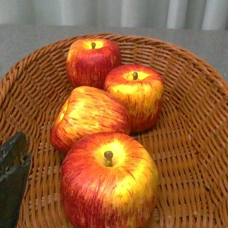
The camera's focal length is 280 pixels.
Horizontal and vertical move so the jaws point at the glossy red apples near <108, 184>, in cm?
left by 1.3; down by 7.7

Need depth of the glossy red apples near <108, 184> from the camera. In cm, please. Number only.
17.5

